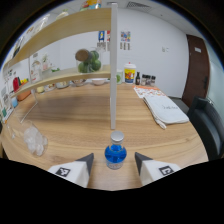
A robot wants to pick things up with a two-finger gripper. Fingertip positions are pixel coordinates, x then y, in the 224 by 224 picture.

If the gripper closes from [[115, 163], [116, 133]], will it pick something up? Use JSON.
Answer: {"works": true}

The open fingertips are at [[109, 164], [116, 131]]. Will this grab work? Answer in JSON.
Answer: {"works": true}

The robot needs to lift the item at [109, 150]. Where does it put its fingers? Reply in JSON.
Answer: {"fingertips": [[106, 137], [131, 154]]}

